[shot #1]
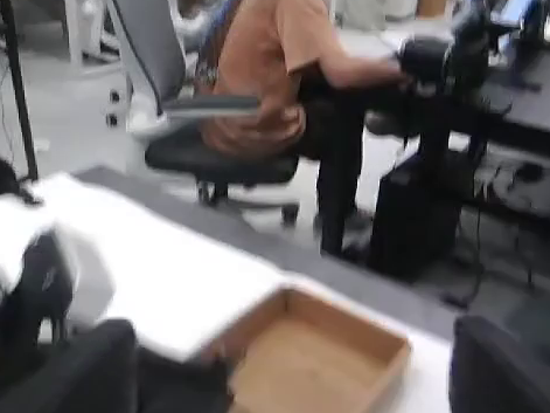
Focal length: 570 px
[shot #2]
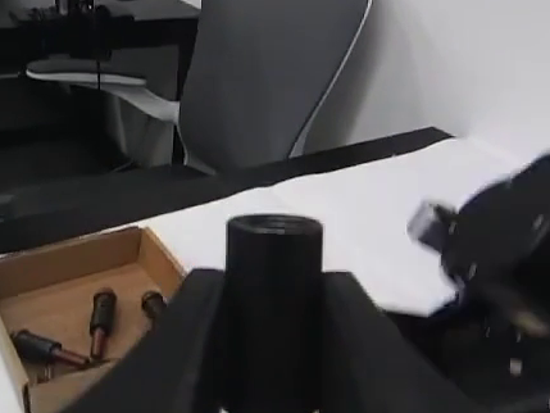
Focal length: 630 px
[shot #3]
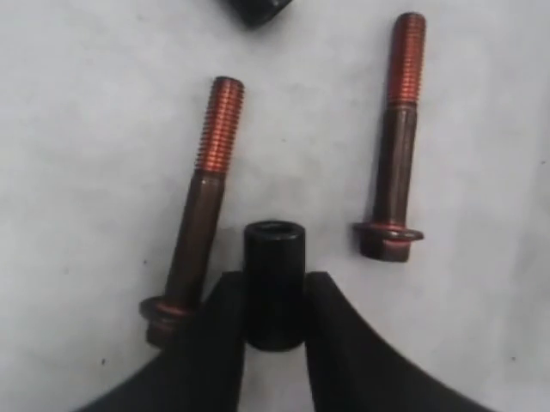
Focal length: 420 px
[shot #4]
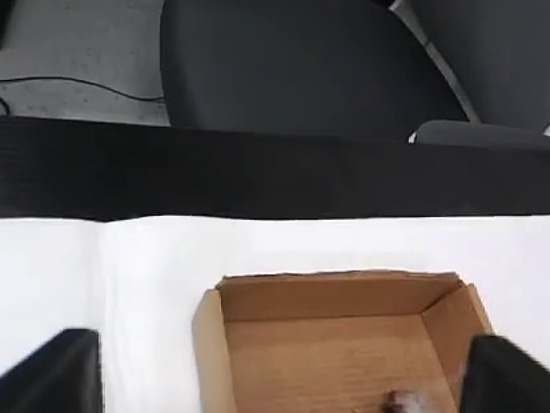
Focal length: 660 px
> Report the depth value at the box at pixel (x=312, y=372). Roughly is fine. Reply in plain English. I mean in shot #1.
It's about 555 millimeters away.
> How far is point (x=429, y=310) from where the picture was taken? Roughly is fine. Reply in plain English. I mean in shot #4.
Roughly 385 millimeters from the viewpoint.
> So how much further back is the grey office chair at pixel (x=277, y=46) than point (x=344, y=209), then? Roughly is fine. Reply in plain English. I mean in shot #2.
381 millimeters farther.
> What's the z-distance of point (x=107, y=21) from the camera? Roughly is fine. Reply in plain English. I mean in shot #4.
1473 millimeters or so.
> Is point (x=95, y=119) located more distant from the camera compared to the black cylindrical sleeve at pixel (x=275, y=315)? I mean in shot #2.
yes
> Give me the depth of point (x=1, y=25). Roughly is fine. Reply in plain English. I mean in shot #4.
Close to 1330 millimeters.
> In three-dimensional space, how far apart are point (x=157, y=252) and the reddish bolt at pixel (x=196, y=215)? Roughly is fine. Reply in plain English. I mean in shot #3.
Estimated: 19 millimeters.
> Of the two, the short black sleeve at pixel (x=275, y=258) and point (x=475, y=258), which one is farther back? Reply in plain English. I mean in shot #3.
That would be point (x=475, y=258).
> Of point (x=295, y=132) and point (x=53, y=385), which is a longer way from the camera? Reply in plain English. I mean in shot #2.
Point (x=295, y=132) is deeper.
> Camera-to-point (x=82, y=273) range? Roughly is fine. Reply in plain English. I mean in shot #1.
That's 270 millimeters.
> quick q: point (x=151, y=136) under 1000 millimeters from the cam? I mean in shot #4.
yes
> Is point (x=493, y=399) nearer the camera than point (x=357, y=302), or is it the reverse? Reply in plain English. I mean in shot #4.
It's point (x=493, y=399).
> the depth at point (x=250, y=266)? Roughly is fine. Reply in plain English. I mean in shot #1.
It's roughly 707 millimeters from the lens.
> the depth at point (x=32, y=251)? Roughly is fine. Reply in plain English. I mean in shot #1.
Estimated at 291 millimeters.
